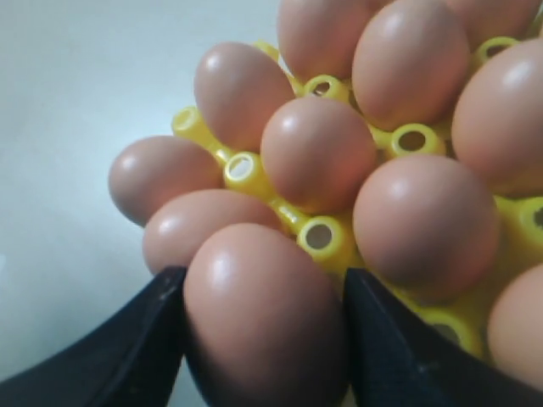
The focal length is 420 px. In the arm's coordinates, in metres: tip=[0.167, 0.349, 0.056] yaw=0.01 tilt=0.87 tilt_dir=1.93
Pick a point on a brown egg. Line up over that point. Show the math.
Brown egg: pixel (264, 318)
Spot straight below the gripper: (268, 297)
Gap right in the image ~ 0.010 m
Gap up in the image ~ -0.010 m
Image right, in the arm's axes = (cos(yaw), sin(yaw)) = (cos(0.01), sin(0.01)) = (1.000, 0.010)
Image up, in the arm's axes = (-sin(yaw), cos(yaw)) = (-0.010, 1.000)
Move = gap right * image right + gap up * image up = 0.010 * (1.000, 0.010) + (-0.010) * (-0.010, 1.000) = (0.010, -0.010) m
New position = tip + move = (0.167, 0.349) + (0.010, -0.010) = (0.177, 0.339) m
Distance to move = sqrt(0.010**2 + (-0.010)**2) = 0.014 m
Lined up before moving (within 0.02 m)? 0.014 < 0.02, so yes
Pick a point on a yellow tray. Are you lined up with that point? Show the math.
Yellow tray: pixel (320, 236)
Spot straight below the gripper: (268, 297)
Gap right in the image ~ 0.010 m
Gap up in the image ~ 0.025 m
Image right, in the arm's axes = (cos(yaw), sin(yaw)) = (cos(0.01), sin(0.01)) = (1.000, 0.010)
Image up, in the arm's axes = (-sin(yaw), cos(yaw)) = (-0.010, 1.000)
Move = gap right * image right + gap up * image up = 0.010 * (1.000, 0.010) + 0.025 * (-0.010, 1.000) = (0.010, 0.025) m
New position = tip + move = (0.167, 0.349) + (0.010, 0.025) = (0.177, 0.374) m
Distance to move = sqrt(0.010**2 + 0.025**2) = 0.027 m
Lined up (within 0.02 m)? 0.027 >= 0.02, so no
